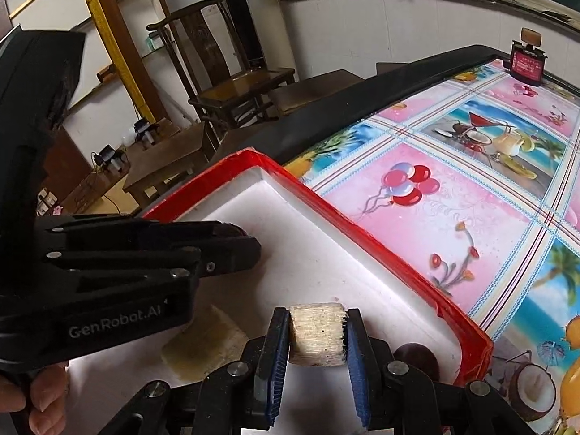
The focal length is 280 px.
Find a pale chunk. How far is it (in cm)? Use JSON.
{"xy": [316, 333], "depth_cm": 10.8}
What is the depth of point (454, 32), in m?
0.81
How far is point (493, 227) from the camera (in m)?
0.15
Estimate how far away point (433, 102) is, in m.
0.25
